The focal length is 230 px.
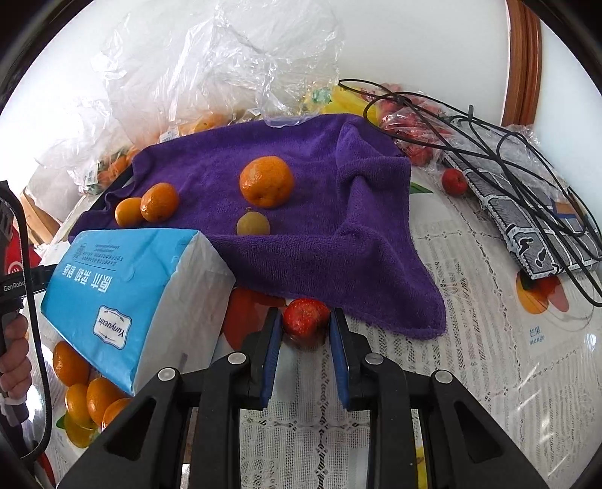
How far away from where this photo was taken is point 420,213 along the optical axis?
0.564 feet

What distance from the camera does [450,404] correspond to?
49mm

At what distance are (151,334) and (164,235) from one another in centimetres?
5.3

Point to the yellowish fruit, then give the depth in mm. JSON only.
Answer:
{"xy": [253, 223], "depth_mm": 152}

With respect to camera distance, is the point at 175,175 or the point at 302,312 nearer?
the point at 302,312

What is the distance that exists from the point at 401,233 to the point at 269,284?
0.09 meters

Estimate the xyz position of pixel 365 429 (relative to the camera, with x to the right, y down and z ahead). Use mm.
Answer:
(30, 86, 89)

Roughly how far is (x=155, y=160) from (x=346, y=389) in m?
0.39

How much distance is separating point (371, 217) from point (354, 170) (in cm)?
4.4

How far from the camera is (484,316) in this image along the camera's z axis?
112 millimetres

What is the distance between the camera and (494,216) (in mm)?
149

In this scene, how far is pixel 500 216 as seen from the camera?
14.1 cm

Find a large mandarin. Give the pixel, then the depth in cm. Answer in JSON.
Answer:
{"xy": [266, 182], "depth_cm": 16.4}

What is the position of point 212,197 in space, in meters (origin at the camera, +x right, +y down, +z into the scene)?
(-0.092, -0.058, 0.211)

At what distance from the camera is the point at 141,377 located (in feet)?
0.21

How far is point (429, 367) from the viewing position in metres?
0.10

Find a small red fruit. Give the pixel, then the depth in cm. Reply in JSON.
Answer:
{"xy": [305, 319], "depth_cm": 10.9}

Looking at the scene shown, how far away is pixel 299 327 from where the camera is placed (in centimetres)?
10.8

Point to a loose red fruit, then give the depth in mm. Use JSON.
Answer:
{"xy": [454, 181], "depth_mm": 178}

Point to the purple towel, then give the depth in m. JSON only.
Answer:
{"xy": [286, 240], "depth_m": 0.119}

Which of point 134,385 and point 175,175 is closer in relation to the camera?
point 134,385
